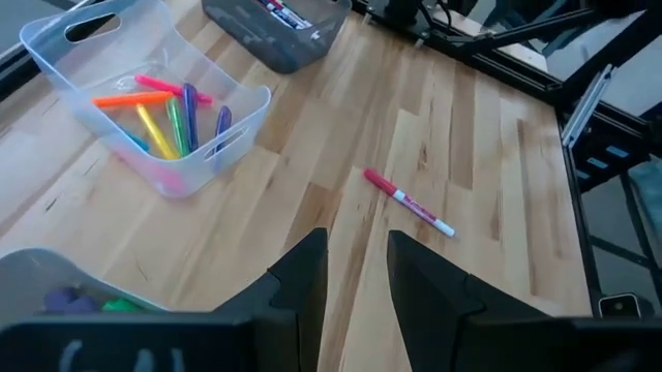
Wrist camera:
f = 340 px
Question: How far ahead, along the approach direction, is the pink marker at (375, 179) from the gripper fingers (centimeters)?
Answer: Approx. 30.9cm.

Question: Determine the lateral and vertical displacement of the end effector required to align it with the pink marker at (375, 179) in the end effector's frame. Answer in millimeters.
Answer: The gripper should go 43mm right and 78mm down.

